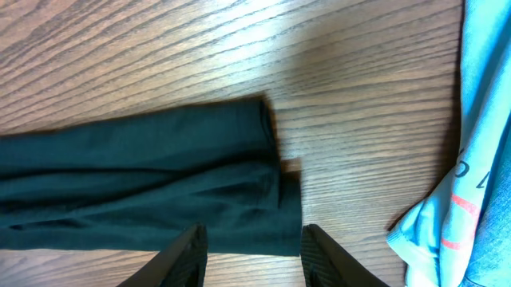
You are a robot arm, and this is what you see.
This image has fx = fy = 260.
<question>Tell me the gap between the fingertips and the cloth @ column 429, row 238.</question>
<answer>It's 8.5 in.</answer>
<question>Euclidean distance, fingertips → the black fabric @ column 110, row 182?</question>
<answer>Around 9.3 in to the black fabric.</answer>
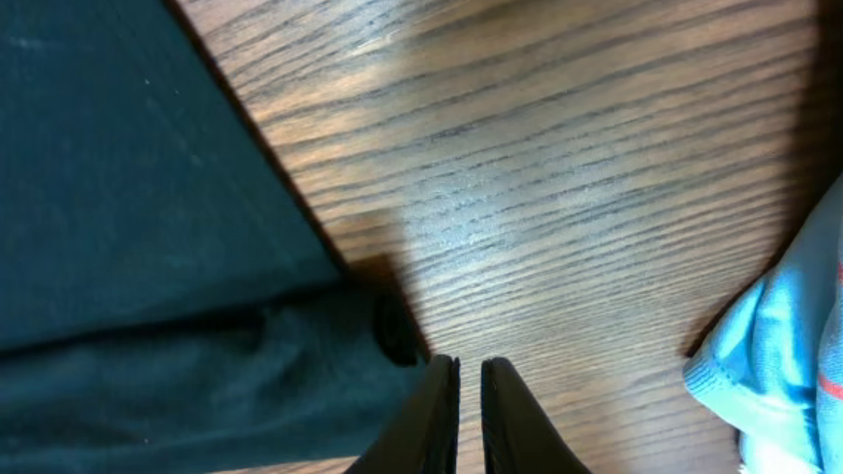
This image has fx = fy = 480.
<question>Tell me the gap between the fingertips and the cloth @ column 799, row 365.</question>
<answer>It's 5.4 in.</answer>
<question>Euclidean distance, fingertips → the black fabric @ column 179, row 371?</question>
<answer>Around 6.2 in to the black fabric @ column 179, row 371.</answer>
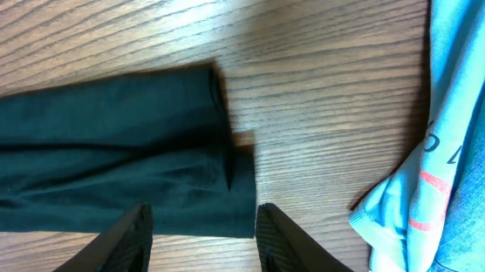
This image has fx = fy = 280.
<question>Tell me the gap between the fingertips and the cloth @ column 396, row 219.</question>
<answer>It's 8.5 in.</answer>
<question>Euclidean distance, fingertips → the black fabric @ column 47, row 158?</question>
<answer>Around 9.2 in to the black fabric.</answer>
